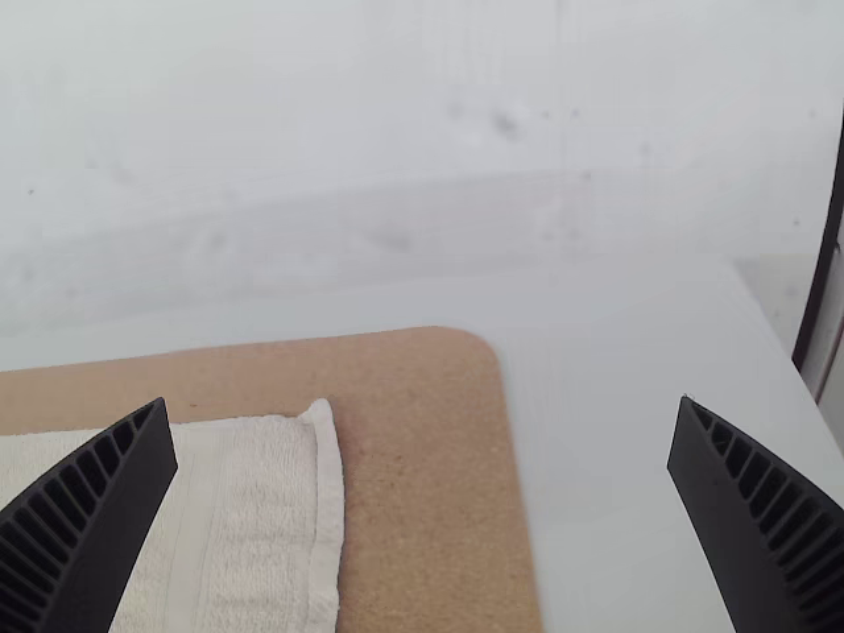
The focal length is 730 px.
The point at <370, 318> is 0 inches above the tabletop.
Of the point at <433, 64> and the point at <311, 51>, the point at <433, 64> is lower.
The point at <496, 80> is 2 inches above the tabletop.
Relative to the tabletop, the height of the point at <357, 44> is 4 inches.
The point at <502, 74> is 2 inches above the tabletop.
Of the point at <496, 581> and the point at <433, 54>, the point at <496, 581> is lower.
